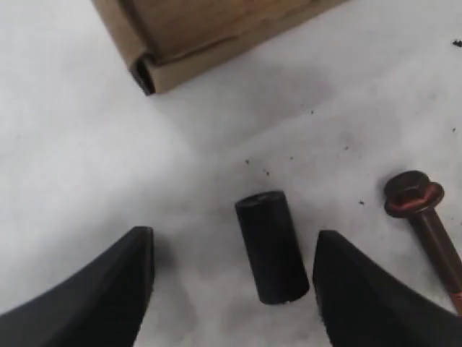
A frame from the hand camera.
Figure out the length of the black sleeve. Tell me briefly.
The real-world length of the black sleeve comes to approximately 3.8 centimeters.
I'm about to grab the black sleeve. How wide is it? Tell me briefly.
Side to side, the width of the black sleeve is about 1.8 centimeters.
